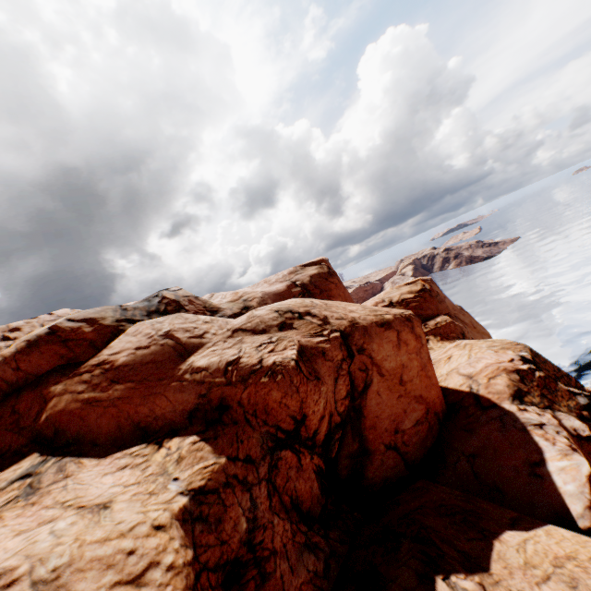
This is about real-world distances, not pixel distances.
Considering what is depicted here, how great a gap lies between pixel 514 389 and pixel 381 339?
29.9 feet

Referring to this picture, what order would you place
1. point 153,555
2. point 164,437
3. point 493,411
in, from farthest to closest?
point 493,411
point 164,437
point 153,555

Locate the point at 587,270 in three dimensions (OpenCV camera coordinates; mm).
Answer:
(66514, -5779, 67250)

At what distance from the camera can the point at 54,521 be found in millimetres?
8719

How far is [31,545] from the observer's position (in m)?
7.46

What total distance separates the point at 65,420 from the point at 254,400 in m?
8.49

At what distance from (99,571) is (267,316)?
13.1 metres

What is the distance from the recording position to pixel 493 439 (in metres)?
17.3

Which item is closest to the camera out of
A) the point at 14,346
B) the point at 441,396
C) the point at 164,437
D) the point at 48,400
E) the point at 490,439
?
the point at 164,437

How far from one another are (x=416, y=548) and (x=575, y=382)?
20.4 m

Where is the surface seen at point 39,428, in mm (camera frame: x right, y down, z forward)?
(-11355, 5872, 13094)

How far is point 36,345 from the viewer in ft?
53.2

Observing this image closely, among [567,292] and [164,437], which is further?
[567,292]

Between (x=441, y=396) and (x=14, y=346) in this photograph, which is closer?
(x=14, y=346)

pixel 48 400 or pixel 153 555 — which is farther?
pixel 48 400

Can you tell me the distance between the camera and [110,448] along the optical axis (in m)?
12.7

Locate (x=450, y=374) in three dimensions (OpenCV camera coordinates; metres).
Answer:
(12.25, 6.25, 23.41)

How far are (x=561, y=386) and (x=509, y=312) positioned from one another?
2170 inches

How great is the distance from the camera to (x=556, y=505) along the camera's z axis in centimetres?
1336

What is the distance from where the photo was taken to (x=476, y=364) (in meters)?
22.1

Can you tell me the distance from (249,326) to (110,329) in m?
8.32

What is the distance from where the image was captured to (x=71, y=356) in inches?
643

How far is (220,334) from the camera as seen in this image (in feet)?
58.3
